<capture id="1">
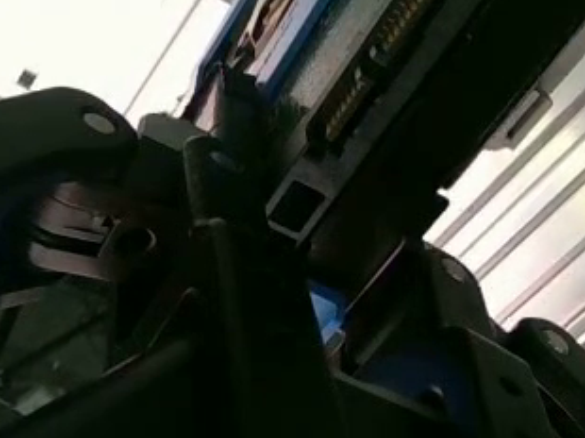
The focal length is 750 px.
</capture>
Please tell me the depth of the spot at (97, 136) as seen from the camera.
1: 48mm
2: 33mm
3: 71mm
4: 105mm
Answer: 4
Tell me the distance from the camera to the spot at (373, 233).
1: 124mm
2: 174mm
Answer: 1
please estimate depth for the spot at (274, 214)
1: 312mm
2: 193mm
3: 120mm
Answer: 3
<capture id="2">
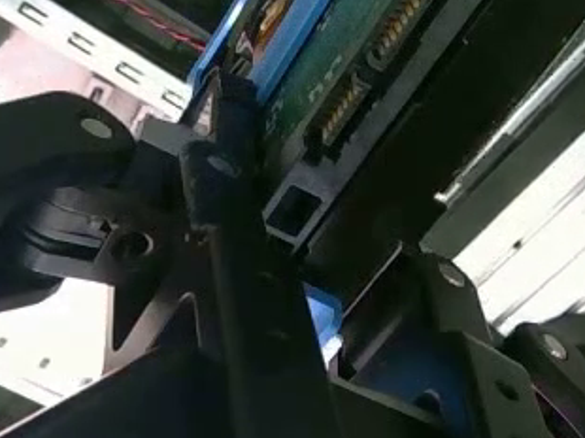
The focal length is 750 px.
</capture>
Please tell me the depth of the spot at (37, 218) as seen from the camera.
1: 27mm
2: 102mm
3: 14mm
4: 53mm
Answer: 2
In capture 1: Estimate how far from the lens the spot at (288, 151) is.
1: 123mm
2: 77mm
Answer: 1
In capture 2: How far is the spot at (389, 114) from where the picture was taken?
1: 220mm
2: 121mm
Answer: 2
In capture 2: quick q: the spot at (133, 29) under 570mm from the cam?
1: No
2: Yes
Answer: 2
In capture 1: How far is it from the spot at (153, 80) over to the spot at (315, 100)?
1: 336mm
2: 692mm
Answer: 1
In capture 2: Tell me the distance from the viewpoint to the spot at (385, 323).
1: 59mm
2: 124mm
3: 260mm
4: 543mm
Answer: 2
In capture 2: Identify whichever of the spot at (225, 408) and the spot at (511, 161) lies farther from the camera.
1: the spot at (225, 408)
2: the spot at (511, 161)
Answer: 2
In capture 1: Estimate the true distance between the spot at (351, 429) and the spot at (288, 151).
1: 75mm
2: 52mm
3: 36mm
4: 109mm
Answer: 2
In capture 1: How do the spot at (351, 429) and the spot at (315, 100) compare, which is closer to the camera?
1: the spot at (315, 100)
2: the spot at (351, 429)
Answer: 2
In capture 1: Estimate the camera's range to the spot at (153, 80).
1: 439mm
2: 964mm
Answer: 1
